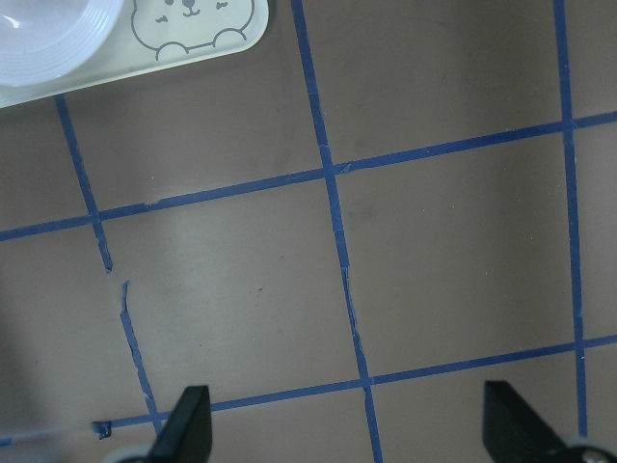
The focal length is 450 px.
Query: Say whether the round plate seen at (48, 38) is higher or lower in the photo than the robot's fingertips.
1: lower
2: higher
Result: 2
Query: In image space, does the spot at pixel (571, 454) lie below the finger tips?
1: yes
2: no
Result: 1
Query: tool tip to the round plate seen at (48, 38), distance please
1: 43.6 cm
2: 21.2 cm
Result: 1
